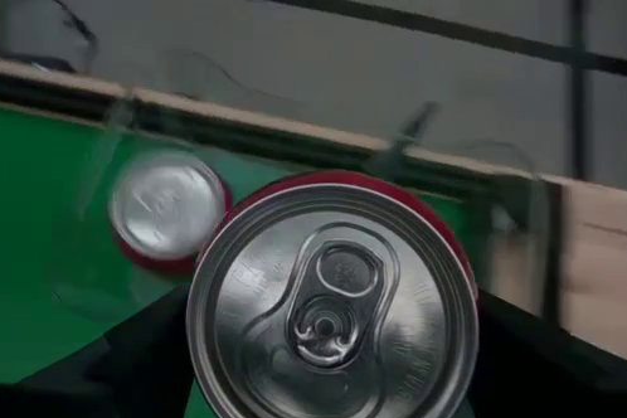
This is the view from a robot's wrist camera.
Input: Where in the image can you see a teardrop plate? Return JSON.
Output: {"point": null}
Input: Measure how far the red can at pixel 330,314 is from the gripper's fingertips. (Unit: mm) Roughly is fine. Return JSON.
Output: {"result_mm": 26}
